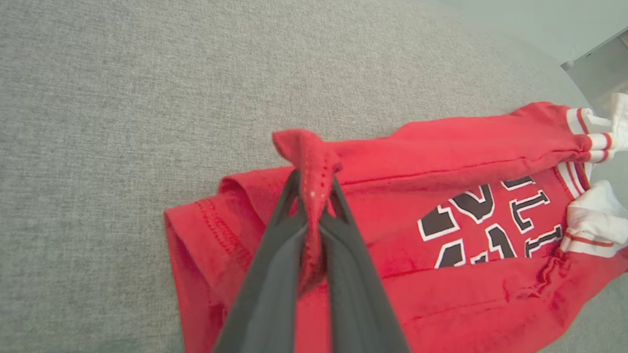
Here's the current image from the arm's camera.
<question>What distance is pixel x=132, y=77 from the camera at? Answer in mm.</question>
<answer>Pixel x=132, y=77 sits about 153 millimetres away.</answer>
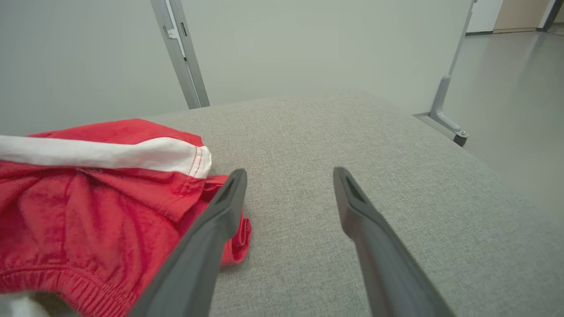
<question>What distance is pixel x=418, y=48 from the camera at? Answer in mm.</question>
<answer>Pixel x=418, y=48 sits about 799 millimetres away.</answer>
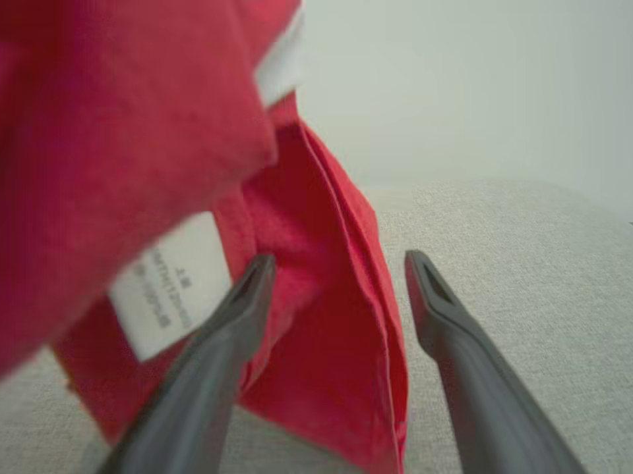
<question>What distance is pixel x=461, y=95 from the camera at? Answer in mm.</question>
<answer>Pixel x=461, y=95 sits about 676 millimetres away.</answer>
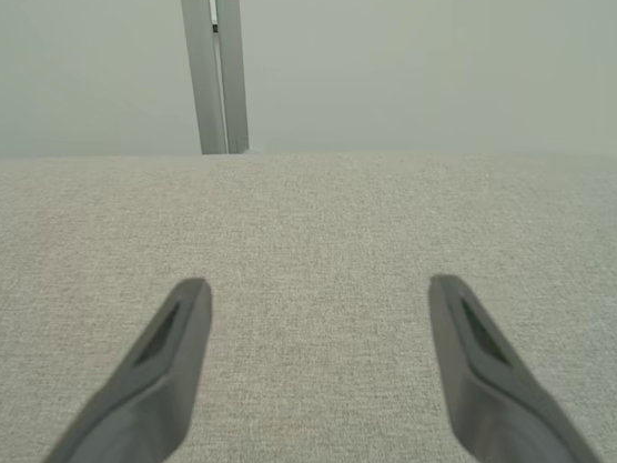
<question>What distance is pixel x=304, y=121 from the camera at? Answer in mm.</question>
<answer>Pixel x=304, y=121 sits about 821 millimetres away.</answer>
